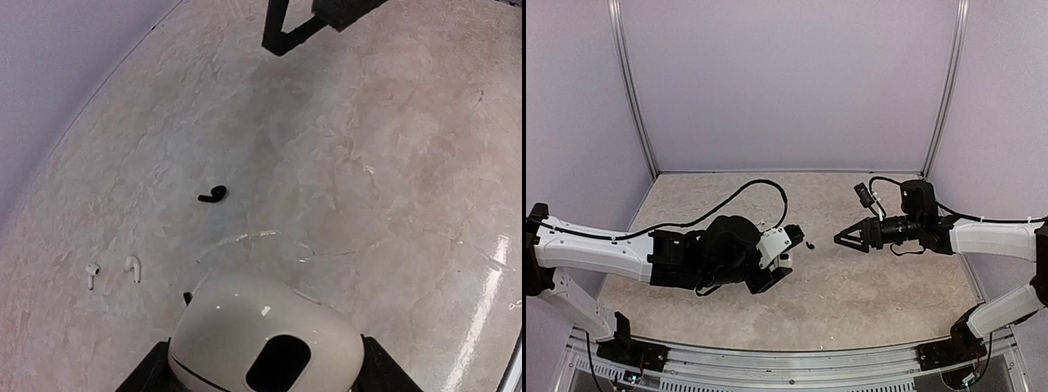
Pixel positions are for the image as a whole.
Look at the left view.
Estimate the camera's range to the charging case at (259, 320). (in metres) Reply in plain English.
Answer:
It's 0.072 metres away.
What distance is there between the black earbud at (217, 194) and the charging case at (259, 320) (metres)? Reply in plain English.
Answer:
0.260 metres or so.
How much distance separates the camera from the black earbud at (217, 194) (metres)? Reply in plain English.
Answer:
Its depth is about 0.326 metres.
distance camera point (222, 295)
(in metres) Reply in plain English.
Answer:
Its depth is about 0.075 metres.
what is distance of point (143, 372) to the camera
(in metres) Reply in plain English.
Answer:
Somewhere near 0.072 metres.
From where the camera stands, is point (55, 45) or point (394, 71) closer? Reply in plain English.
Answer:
It looks like point (394, 71) is nearer.
